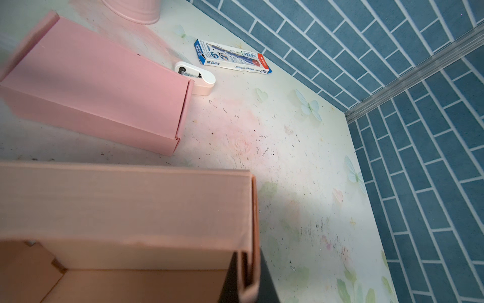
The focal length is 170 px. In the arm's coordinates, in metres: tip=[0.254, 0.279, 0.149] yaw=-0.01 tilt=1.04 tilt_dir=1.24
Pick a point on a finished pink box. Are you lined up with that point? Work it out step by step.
Finished pink box: at (76, 83)
Where the gripper would land if lowered vertically: (186, 256)
Gap right in the image ≈ -0.142 m
Gap up in the image ≈ 0.145 m
Image right, in the arm's axes = (cos(yaw), sin(yaw)) = (cos(-0.01), sin(-0.01)) = (1.000, -0.010)
Image up, in the arm's axes = (-sin(yaw), cos(yaw)) = (0.010, 1.000)
Move = gap right * image right + gap up * image up = -0.142 * (1.000, -0.010) + 0.145 * (0.010, 1.000) = (-0.141, 0.146) m
Goal = tip + move = (0.254, 0.279) + (-0.141, 0.146) = (0.113, 0.425) m
Distance to move = sqrt((-0.141)^2 + 0.146^2) = 0.203 m
Lined up (within 0.02 m)? 0.203 >= 0.02, so no
